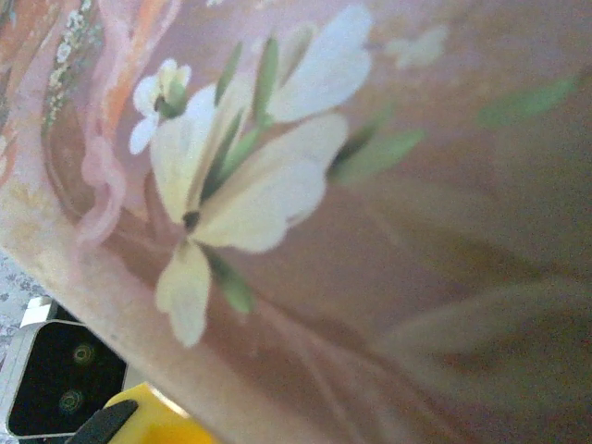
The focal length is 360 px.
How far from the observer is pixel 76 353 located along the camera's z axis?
15.0cm

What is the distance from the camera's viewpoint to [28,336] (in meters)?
0.14

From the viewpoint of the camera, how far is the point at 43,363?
0.461 feet

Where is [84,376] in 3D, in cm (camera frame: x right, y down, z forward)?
(-8.9, 6.5, 14.9)

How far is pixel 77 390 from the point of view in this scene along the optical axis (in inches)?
5.73

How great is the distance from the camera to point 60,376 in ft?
0.47

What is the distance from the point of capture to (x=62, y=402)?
0.14 meters

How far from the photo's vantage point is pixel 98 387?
152 mm

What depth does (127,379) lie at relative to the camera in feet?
0.53

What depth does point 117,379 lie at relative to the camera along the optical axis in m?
0.16
